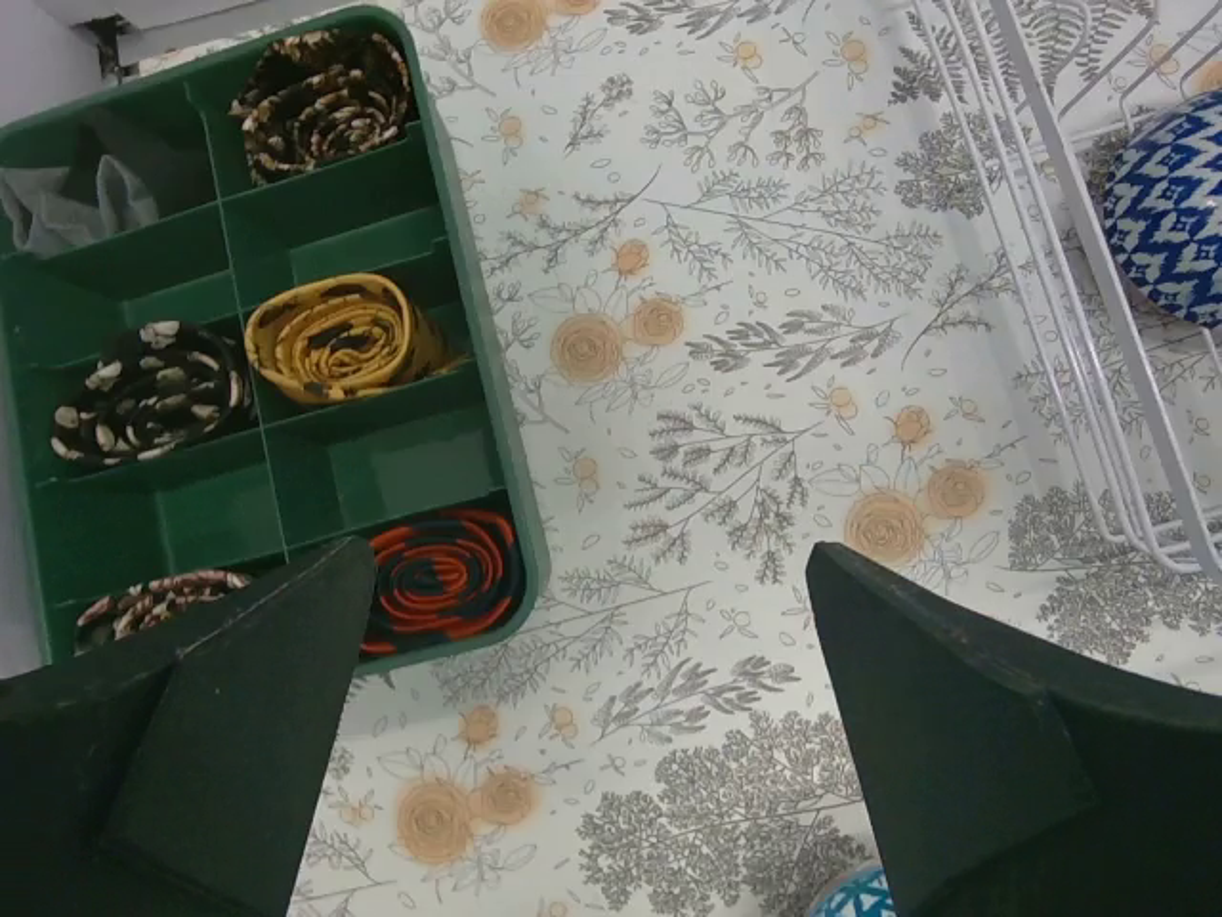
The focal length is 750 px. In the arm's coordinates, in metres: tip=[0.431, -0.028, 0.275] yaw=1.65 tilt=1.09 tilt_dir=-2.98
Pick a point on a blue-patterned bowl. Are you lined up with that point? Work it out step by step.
Blue-patterned bowl: at (1165, 182)
Spot straight below the gripper: (669, 596)
Gap right in the image: about 0.224 m
Gap up in the image: about 0.175 m
Image right, in the arm's axes = (cos(yaw), sin(yaw)) = (cos(1.65), sin(1.65)) = (-0.079, 0.997)
Image up, in the arm's axes = (-sin(yaw), cos(yaw)) = (-0.997, -0.079)
Move = gap right * image right + gap up * image up = 0.224 * (-0.079, 0.997) + 0.175 * (-0.997, -0.079) = (-0.192, 0.210) m
Goal = tip + move = (0.431, -0.028) + (-0.192, 0.210) = (0.239, 0.182) m
Length of the move = sqrt((-0.192)^2 + 0.210^2) = 0.285 m
Lined up (within 0.02 m)? 0.285 >= 0.02, so no
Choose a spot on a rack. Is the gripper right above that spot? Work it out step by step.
Rack: at (1024, 123)
Spot straight below the gripper: (669, 596)
Gap right in the image: about 0.198 m
Gap up in the image: about 0.252 m
Image right, in the arm's axes = (cos(yaw), sin(yaw)) = (cos(1.65), sin(1.65)) = (-0.079, 0.997)
Image up, in the arm's axes = (-sin(yaw), cos(yaw)) = (-0.997, -0.079)
Move = gap right * image right + gap up * image up = 0.198 * (-0.079, 0.997) + 0.252 * (-0.997, -0.079) = (-0.267, 0.177) m
Goal = tip + move = (0.431, -0.028) + (-0.267, 0.177) = (0.164, 0.149) m
Length of the move = sqrt((-0.267)^2 + 0.177^2) = 0.320 m
Lined up (within 0.02 m)? 0.320 >= 0.02, so no
